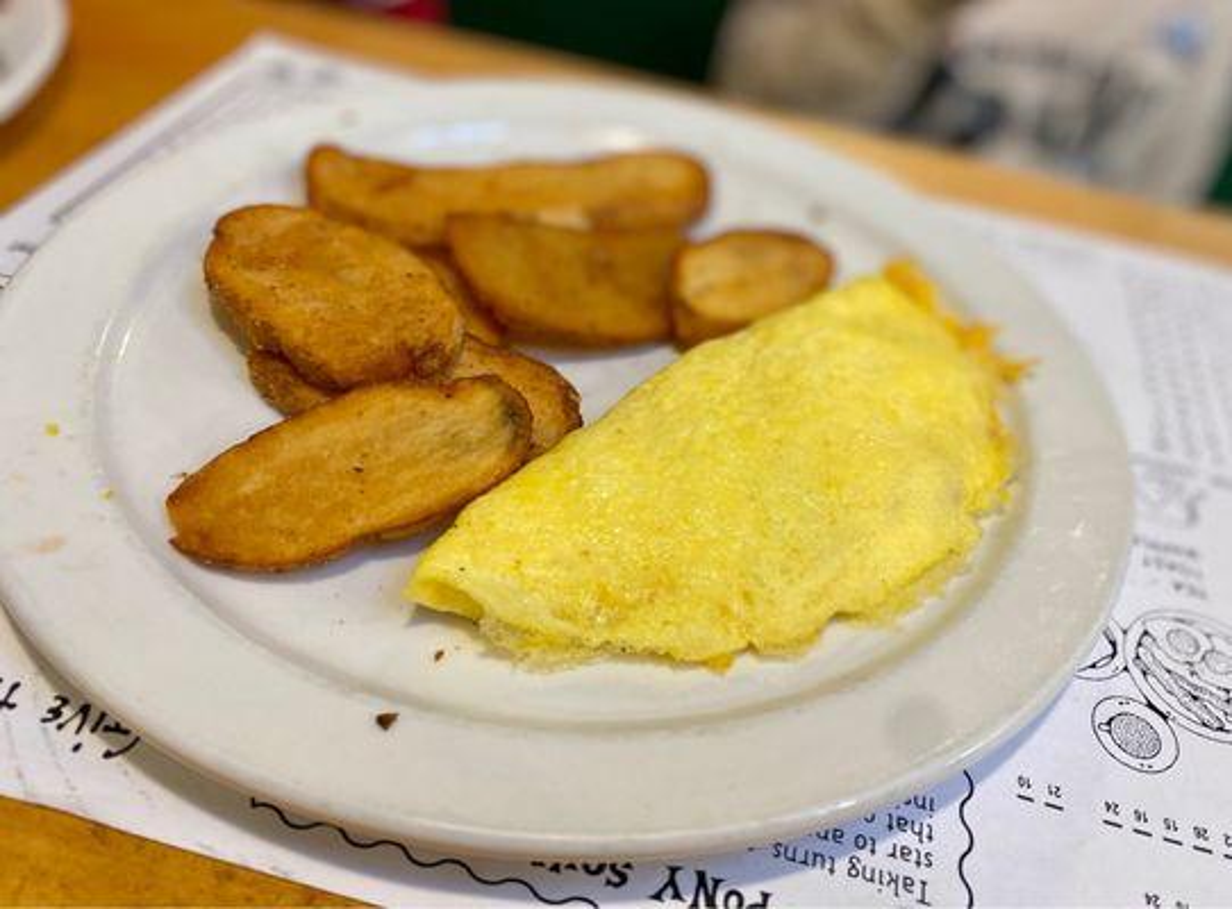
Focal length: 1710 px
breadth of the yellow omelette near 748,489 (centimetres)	7.6
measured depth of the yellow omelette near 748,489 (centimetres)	41.3
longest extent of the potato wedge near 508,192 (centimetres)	11.7
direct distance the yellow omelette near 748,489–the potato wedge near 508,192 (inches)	5.4
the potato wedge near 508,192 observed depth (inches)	19.6
